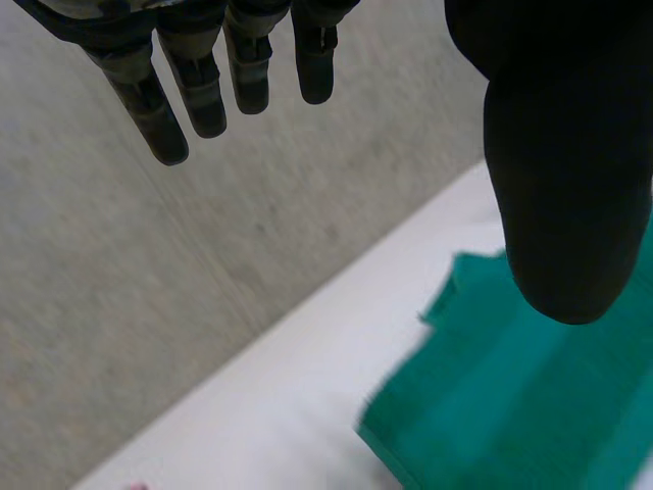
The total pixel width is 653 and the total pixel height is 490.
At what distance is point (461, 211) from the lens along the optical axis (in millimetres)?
682

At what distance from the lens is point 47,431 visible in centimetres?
53.8

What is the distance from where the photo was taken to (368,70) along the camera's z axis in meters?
0.806

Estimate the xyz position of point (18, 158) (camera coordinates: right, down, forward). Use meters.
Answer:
(-0.416, -0.121, 0.534)

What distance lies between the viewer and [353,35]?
79.2 centimetres

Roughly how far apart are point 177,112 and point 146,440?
48.7cm

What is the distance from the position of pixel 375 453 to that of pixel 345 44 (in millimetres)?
745

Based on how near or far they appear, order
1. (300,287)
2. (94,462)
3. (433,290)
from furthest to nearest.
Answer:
1. (300,287)
2. (94,462)
3. (433,290)

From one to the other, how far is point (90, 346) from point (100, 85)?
1.246 feet

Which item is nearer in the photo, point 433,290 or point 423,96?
point 433,290

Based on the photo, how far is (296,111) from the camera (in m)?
0.727

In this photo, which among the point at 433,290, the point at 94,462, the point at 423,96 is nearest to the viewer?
the point at 433,290

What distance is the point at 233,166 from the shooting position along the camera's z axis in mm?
670

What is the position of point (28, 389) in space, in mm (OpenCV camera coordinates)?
(-399, 188, 529)

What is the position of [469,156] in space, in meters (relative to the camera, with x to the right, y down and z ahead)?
(0.331, -0.213, 0.928)

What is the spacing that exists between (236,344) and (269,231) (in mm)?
198

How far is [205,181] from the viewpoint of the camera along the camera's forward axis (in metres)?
0.648

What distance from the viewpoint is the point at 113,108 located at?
590mm

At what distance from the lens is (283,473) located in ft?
1.090

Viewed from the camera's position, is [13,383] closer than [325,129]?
Yes

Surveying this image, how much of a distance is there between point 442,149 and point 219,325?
60.0 centimetres

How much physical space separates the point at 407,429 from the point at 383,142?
0.645m

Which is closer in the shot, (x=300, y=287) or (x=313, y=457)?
(x=313, y=457)
